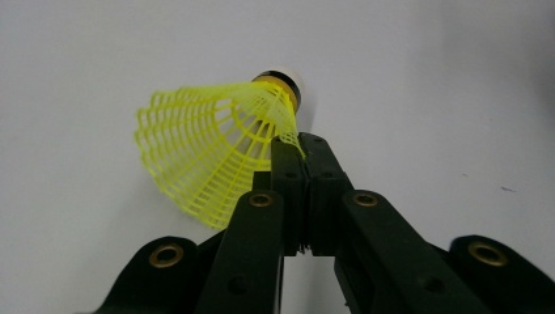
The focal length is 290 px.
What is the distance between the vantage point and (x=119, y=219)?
124mm

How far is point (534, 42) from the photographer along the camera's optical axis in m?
0.188

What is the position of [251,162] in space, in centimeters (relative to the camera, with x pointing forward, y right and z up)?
(12.1, -1.1, -0.2)

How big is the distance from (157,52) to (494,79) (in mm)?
208

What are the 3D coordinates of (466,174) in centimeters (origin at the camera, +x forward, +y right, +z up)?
(13.8, 9.2, -0.9)

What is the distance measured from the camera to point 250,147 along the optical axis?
12.8cm

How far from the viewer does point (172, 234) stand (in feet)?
0.396

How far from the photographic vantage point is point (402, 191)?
0.133 meters

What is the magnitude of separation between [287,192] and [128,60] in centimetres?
15.1

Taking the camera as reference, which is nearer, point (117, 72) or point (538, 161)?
point (538, 161)

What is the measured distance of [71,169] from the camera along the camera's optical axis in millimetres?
136

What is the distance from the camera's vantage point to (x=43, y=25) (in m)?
0.191

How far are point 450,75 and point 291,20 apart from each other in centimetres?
11.0

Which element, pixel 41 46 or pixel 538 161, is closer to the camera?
pixel 538 161

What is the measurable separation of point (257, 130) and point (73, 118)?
10.2 cm

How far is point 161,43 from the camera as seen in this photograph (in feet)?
0.601

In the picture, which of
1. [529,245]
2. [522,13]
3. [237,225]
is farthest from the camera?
[522,13]

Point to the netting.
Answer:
(251, 130)
